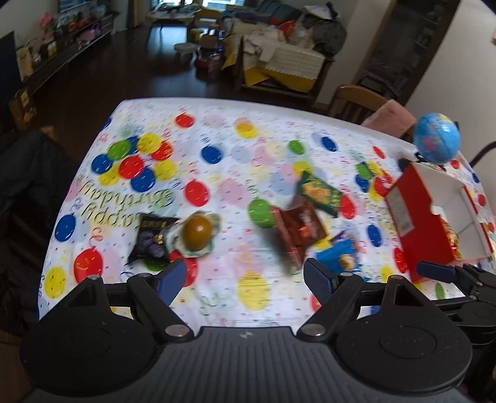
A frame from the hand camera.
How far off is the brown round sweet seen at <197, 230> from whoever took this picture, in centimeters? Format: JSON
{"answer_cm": 27.9}
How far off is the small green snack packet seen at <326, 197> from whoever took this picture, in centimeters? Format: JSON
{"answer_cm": 37.3}
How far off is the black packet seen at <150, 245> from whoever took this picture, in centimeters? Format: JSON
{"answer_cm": 25.6}
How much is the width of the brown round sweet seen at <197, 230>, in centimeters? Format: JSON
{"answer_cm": 3.6}
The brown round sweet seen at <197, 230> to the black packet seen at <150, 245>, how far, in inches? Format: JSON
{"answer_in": 2.4}
